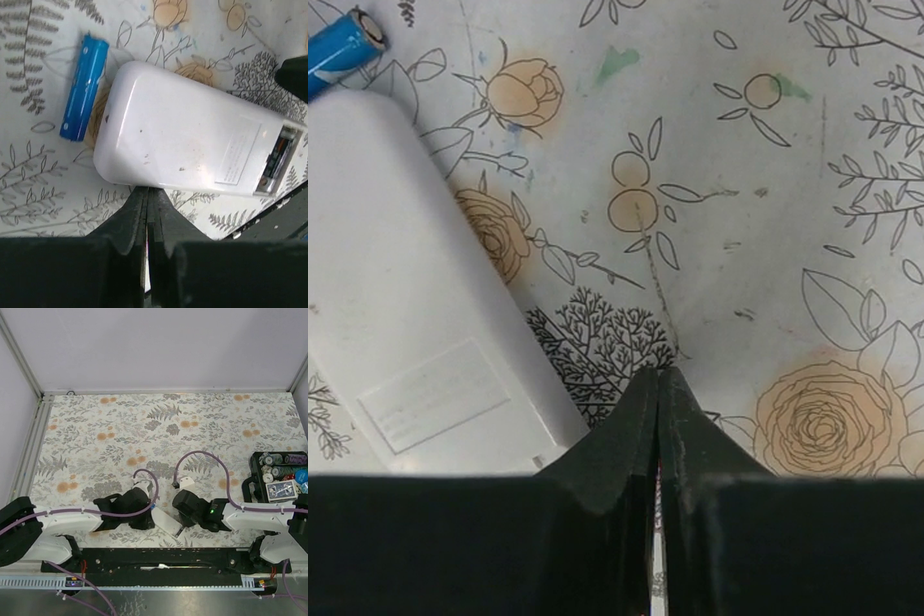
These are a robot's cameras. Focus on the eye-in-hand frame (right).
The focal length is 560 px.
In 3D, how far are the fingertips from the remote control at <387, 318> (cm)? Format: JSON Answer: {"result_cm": 7.0}
